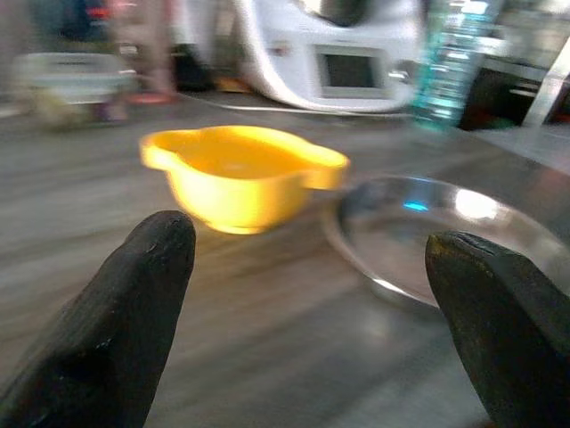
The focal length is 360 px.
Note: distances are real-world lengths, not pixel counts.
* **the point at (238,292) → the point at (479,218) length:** 20 centimetres.
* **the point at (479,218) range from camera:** 29 centimetres.
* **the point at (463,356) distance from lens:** 8 centimetres.
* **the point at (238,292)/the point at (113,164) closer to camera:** The point at (238,292).
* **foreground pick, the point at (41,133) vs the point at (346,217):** The point at (346,217).
